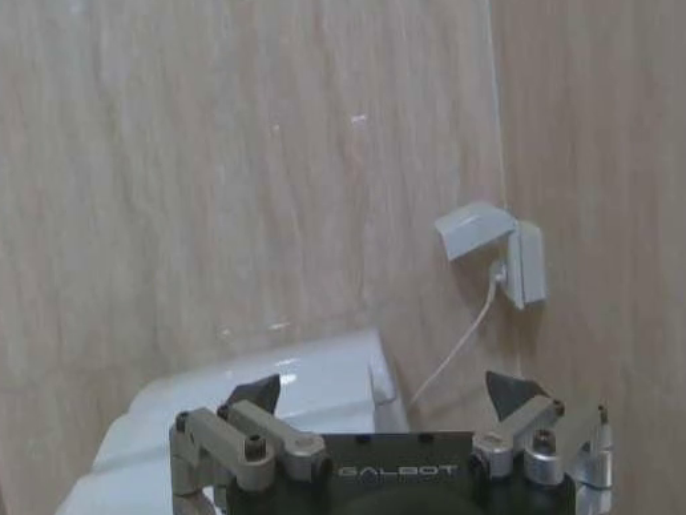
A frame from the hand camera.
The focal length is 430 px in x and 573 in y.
(1) From the white wall socket at (515, 269), how far is the toilet at (319, 389)?
A. 0.325 metres
B. 0.214 metres
Solution: A. 0.325 metres
(2) Not the pixel distance, the real one: how far is the surface at (75, 140) from the surface at (339, 270)?
A. 0.323 metres
B. 0.882 metres
C. 0.534 metres
Solution: C. 0.534 metres
(3) depth check: the surface at (235, 107) beyond the toilet at (319, 389)?
A. No
B. Yes
Solution: B. Yes
